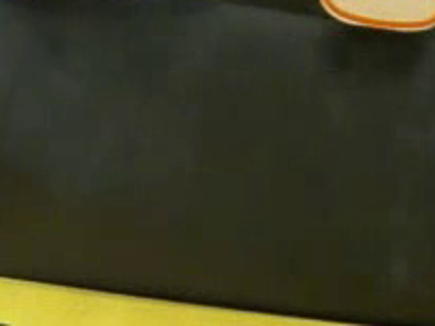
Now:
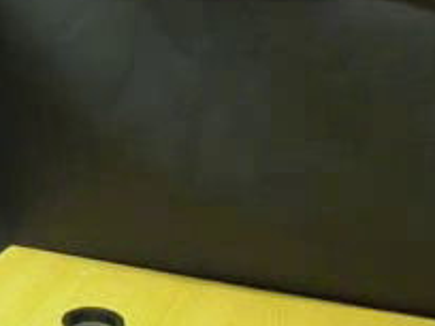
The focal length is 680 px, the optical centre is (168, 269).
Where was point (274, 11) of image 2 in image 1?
[153, 25]
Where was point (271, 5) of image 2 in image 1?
[151, 19]
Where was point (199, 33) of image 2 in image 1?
[81, 50]
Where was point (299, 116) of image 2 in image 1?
[183, 127]
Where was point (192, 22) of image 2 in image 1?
[74, 40]
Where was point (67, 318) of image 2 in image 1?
out of view
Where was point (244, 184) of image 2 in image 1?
[133, 197]
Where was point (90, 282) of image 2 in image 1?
out of view
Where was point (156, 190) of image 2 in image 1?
[49, 207]
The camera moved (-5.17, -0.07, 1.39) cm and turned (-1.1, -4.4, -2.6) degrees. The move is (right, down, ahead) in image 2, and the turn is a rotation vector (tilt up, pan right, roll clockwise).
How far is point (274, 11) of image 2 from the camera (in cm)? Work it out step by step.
Same point in image 1: (153, 25)
Lens distortion: too large to triangulate
Estimated depth ≈ 56.3 cm
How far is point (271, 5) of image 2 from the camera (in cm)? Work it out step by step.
Same point in image 1: (151, 19)
Lens distortion: too large to triangulate
Estimated depth ≈ 56.1 cm
